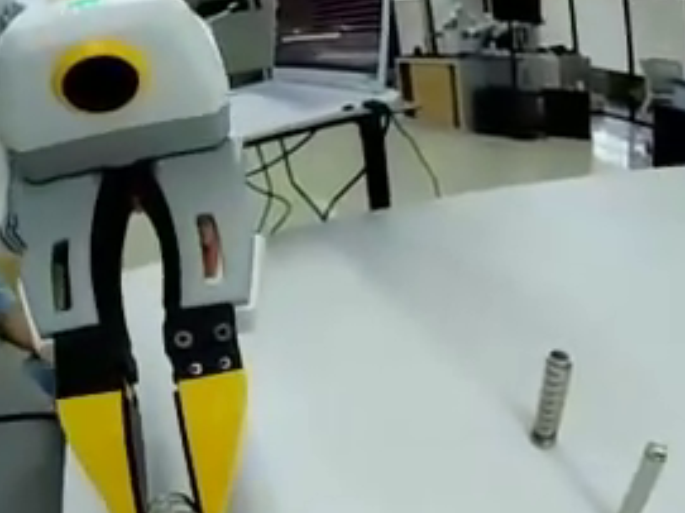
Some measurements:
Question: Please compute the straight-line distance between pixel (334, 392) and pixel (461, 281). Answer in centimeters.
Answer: 19.1

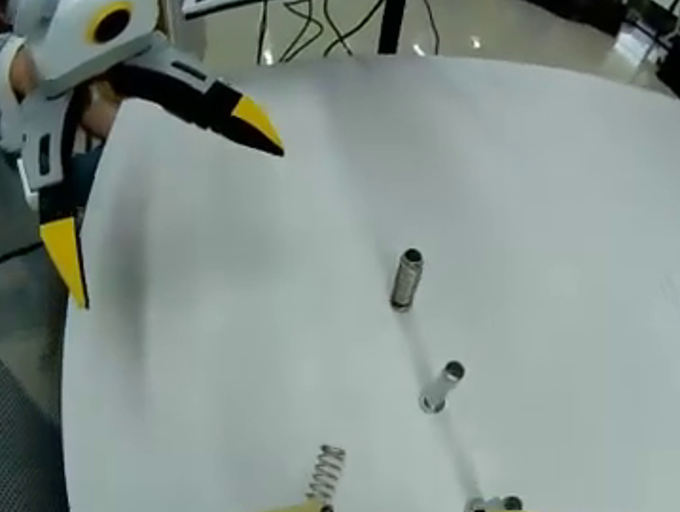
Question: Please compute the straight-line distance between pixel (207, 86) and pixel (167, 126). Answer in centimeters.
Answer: 23.8

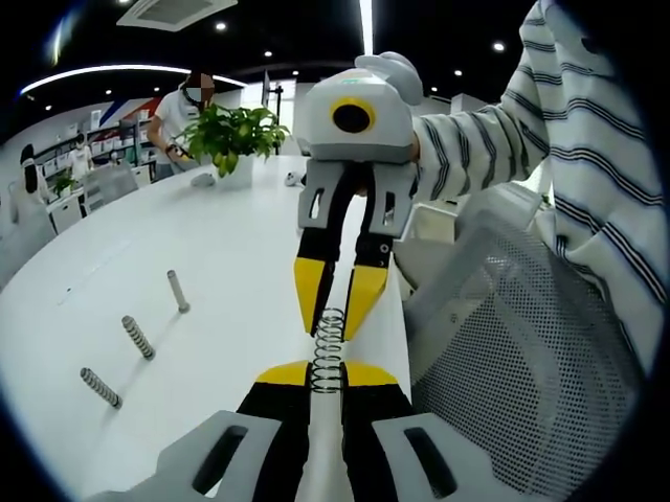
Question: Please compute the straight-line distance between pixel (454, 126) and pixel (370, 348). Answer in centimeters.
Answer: 27.3

